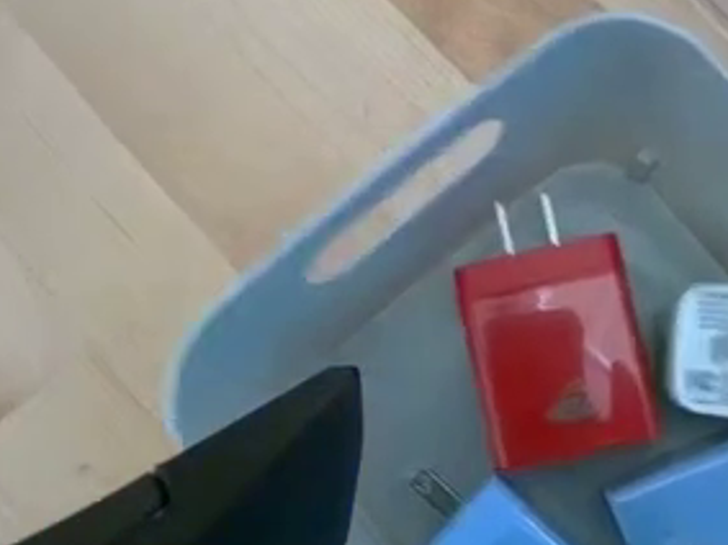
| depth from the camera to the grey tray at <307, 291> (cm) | 19.9 |
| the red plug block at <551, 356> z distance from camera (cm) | 21.1 |
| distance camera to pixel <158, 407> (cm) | 26.3 |
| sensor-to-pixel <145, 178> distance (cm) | 27.6 |
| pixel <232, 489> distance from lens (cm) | 7.3 |
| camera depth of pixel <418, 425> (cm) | 24.4 |
